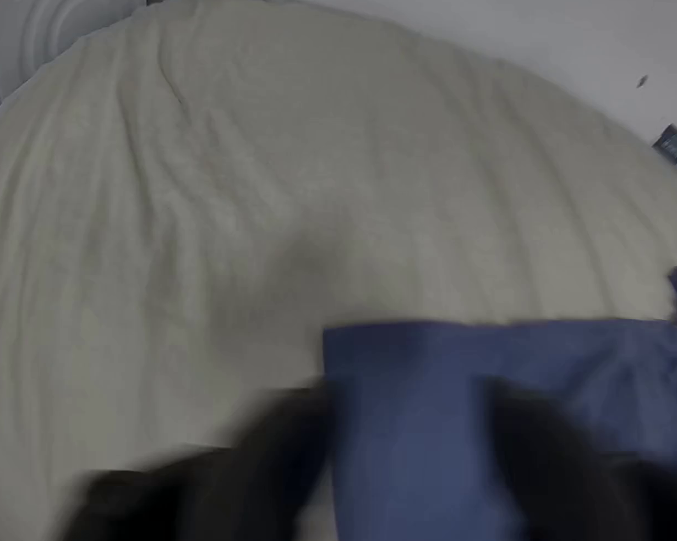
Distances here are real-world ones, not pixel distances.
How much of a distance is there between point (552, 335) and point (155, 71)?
0.569 meters

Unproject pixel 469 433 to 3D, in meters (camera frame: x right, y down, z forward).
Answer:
(0.075, 0.103, 0.166)

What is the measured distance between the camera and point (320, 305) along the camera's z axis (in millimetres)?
219

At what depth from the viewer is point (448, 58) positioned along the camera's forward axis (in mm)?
519

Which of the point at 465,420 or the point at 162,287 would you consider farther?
the point at 162,287

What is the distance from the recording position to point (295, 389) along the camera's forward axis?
19.0 centimetres

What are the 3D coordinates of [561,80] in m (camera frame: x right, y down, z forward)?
(0.628, -0.558, 0.633)

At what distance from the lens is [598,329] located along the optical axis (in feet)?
0.738

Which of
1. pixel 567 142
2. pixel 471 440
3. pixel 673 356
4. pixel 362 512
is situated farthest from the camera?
pixel 567 142

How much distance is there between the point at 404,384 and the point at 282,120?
28.7 centimetres

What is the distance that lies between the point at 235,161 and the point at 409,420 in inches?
10.06

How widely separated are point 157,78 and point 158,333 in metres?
0.347

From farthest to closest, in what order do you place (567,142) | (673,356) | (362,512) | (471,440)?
1. (567,142)
2. (673,356)
3. (471,440)
4. (362,512)

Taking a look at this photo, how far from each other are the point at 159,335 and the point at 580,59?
1.079m

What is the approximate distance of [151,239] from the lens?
0.741ft

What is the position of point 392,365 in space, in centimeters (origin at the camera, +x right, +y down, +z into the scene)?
(3.1, 5.9, 18.5)

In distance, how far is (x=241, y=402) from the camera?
0.182 metres

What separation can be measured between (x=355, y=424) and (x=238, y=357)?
0.084 metres

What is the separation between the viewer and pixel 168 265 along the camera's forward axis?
218 millimetres

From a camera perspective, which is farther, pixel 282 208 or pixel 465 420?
pixel 282 208

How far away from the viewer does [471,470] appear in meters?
0.155

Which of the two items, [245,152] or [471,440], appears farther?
[245,152]

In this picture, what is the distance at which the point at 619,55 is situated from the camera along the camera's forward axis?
1.601 ft
